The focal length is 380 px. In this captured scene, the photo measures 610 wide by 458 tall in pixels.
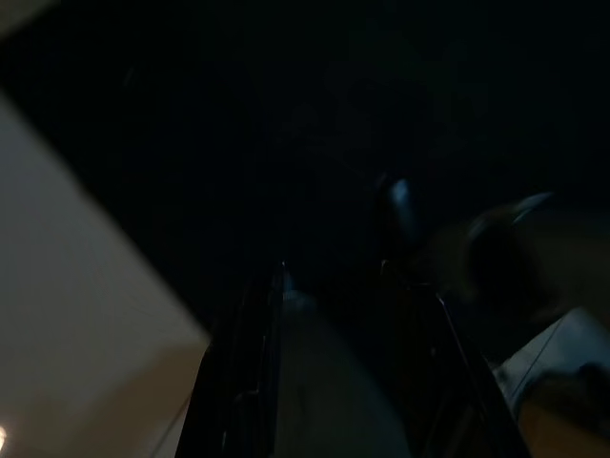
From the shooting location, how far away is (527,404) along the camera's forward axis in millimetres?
798

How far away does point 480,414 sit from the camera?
0.063 metres

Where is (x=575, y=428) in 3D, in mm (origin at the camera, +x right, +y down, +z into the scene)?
(549, 410, 780)

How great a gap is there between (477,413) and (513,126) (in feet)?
2.606

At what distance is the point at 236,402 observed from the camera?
0.213 ft

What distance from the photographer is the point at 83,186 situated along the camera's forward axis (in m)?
0.538

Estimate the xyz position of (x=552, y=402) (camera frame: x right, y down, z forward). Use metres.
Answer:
(0.519, 0.367, 0.804)

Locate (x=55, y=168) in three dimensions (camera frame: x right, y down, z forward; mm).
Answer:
(-348, -83, 529)

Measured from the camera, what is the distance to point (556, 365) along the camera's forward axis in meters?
0.786

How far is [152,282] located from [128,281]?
1.45 inches

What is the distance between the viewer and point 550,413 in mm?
806

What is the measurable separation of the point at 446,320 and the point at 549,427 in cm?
92.0

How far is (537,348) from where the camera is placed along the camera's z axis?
76.9 centimetres

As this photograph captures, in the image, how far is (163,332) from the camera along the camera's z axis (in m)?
0.596

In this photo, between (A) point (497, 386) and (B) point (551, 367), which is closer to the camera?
(A) point (497, 386)

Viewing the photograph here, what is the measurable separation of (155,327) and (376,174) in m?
0.421

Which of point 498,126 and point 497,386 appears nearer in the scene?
point 497,386

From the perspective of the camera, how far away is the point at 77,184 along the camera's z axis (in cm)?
53.6

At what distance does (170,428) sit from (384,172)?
0.541 m

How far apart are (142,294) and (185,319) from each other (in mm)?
74
